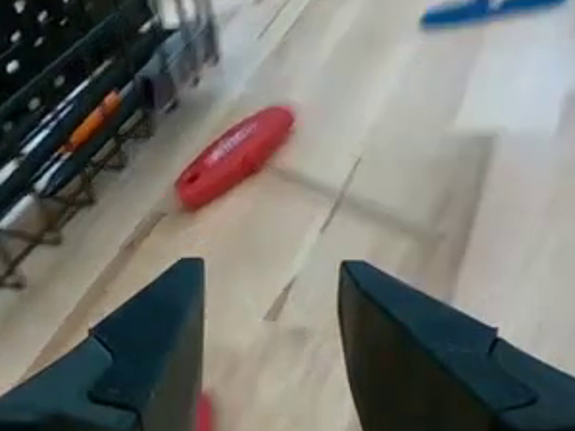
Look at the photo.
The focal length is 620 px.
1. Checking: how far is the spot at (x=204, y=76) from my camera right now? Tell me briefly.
Close to 40.3 cm.
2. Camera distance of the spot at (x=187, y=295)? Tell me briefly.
Close to 8.8 cm.
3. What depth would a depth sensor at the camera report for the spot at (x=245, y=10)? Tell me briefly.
Around 47.2 cm.
